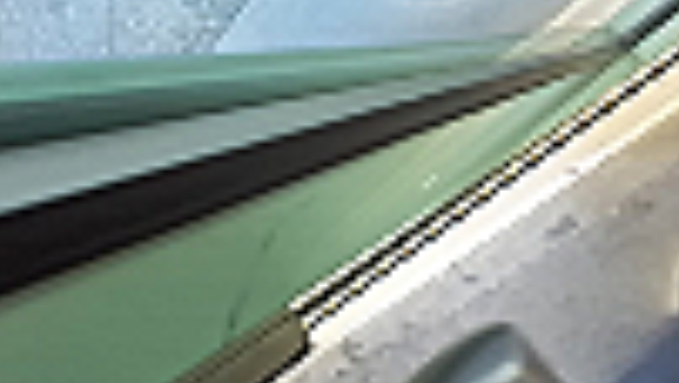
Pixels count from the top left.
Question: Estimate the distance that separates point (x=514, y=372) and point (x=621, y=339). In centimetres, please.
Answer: 97 centimetres

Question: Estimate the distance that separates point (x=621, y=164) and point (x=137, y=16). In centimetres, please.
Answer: 91 centimetres

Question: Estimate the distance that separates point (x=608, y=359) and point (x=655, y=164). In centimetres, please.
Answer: 34 centimetres

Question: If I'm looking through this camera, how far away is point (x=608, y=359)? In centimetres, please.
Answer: 104 centimetres

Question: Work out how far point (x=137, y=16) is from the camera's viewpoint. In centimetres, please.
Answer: 116 centimetres

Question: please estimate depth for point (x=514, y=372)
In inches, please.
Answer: 7 inches

